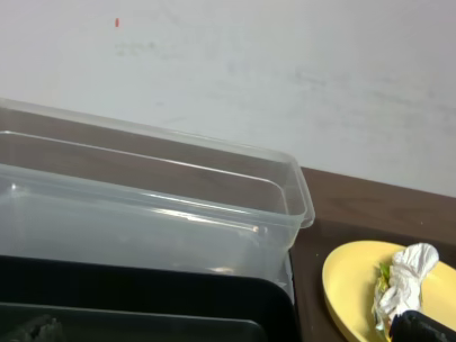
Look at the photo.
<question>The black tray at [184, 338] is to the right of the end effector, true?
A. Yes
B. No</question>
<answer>B</answer>
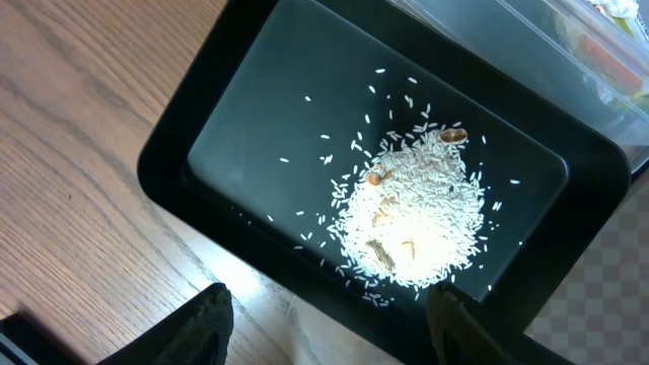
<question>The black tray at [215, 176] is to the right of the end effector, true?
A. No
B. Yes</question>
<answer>A</answer>
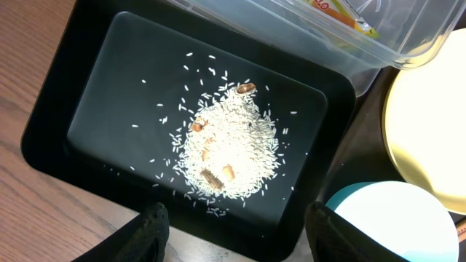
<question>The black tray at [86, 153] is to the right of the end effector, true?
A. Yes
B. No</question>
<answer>B</answer>
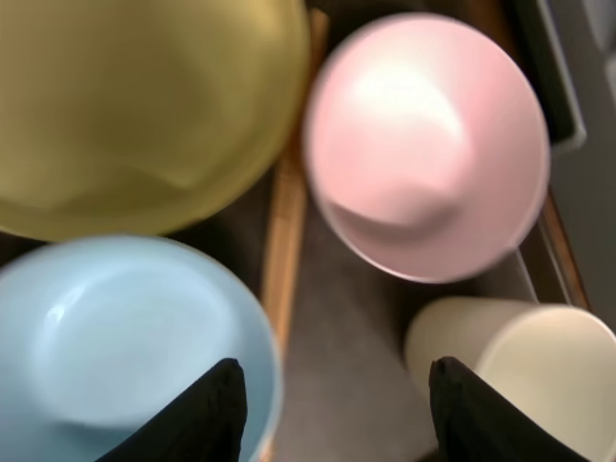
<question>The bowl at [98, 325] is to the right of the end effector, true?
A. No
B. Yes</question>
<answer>A</answer>
